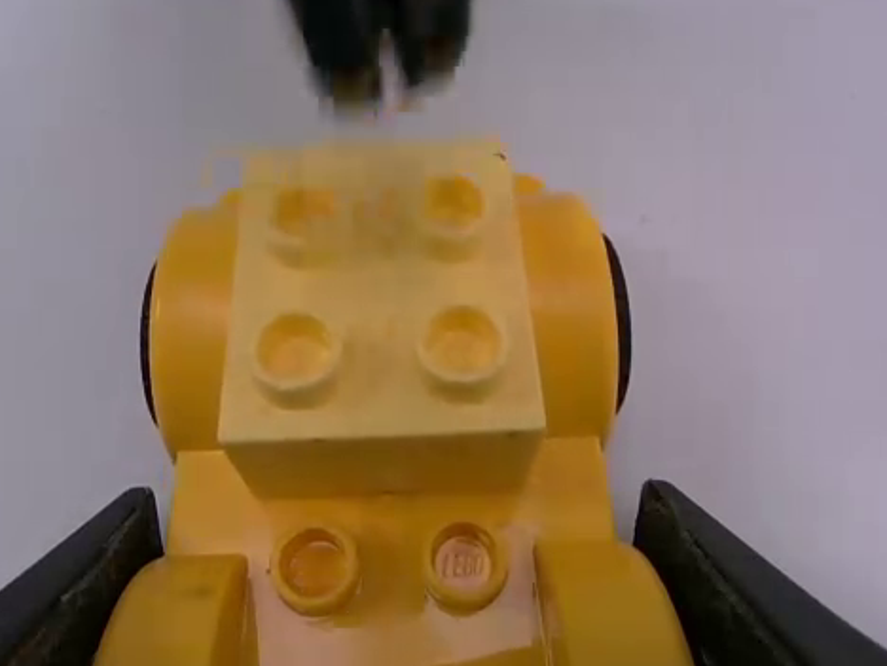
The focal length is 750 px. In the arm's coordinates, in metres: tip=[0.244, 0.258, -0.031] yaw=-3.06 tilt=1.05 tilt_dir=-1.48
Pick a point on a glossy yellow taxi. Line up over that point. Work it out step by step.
Glossy yellow taxi: pixel (380, 555)
Spot straight below the gripper: (402, 530)
Offset right in the image ≈ -0.002 m
Offset up in the image ≈ -0.006 m
Image right, in the arm's axes = (cos(yaw), sin(yaw)) = (cos(-3.06), sin(-3.06)) = (-0.997, -0.082)
Image up, in the arm's axes = (-sin(yaw), cos(yaw)) = (0.082, -0.997)
Move = offset right * image right + offset up * image up = -0.002 * (-0.997, -0.082) + (-0.006) * (0.082, -0.997) = (0.002, 0.006) m
Goal = tip + move = (0.244, 0.258) + (0.002, 0.006) = (0.246, 0.264) m
Length of the move = sqrt(0.002^2 + 0.006^2) = 0.006 m
Lined up before the move (within 0.02 m)? 0.006 < 0.02, so yes
